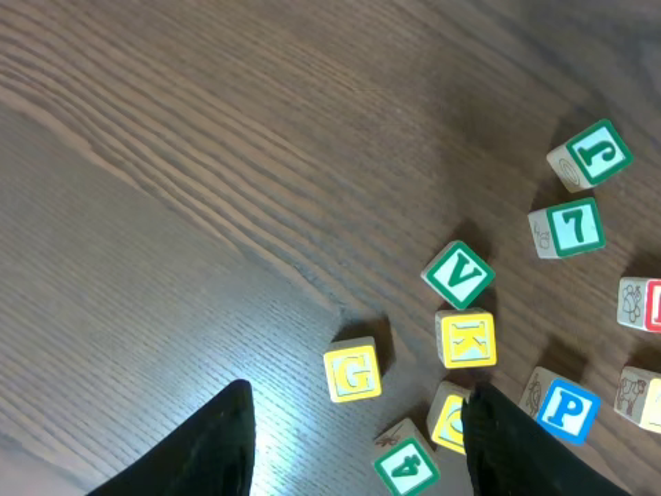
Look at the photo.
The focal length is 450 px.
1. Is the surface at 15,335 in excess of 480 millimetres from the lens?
No.
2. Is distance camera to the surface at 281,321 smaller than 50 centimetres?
Yes.
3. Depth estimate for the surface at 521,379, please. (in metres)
I'd estimate 0.279 metres.
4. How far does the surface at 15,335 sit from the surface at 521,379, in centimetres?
My estimate is 33.9 centimetres.
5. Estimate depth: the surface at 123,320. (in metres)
It's 0.307 metres away.
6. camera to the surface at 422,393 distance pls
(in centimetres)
Depth: 28.6 centimetres.
